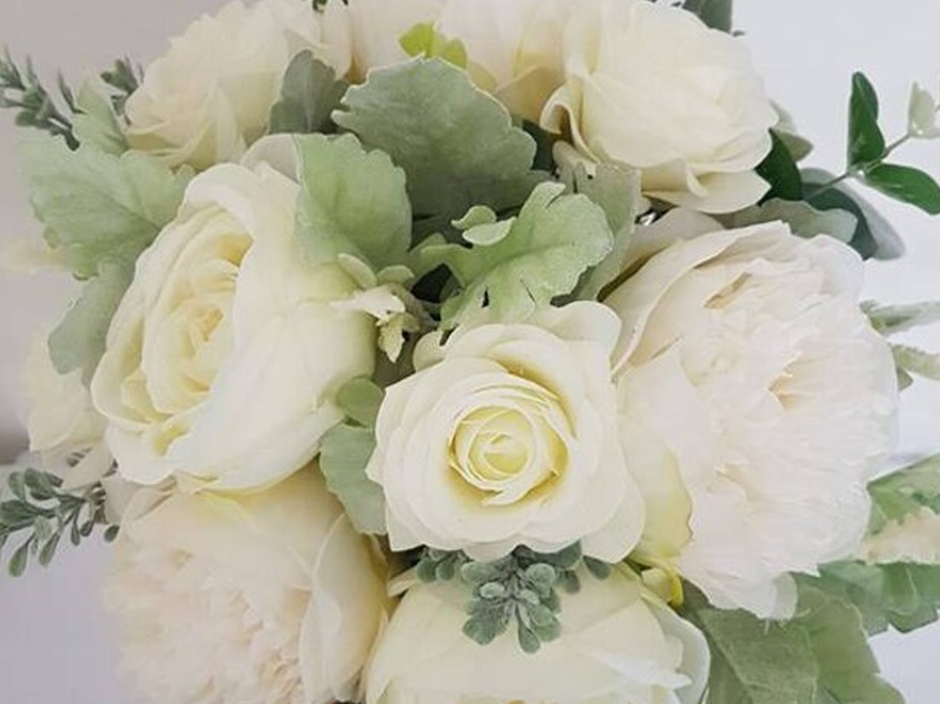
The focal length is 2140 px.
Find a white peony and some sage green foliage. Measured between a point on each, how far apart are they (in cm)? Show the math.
White peony: at (751, 408), depth ≈ 53.6 cm
Sage green foliage: at (795, 691), depth ≈ 60.3 cm
Gap in the image plane ≈ 8.1 cm
Depth gap = 60.3 - 53.6 = 6.7 cm
Straight-line distance = √(gap in the image plane² + depth gap²) = √(8.1² + 6.7²) = 10.5 cm
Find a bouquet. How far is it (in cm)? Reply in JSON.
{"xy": [482, 377], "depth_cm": 51.8}
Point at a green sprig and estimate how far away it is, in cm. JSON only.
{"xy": [514, 590], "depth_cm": 53.8}
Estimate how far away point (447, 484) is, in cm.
52.1
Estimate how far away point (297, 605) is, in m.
0.56
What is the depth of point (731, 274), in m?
0.54
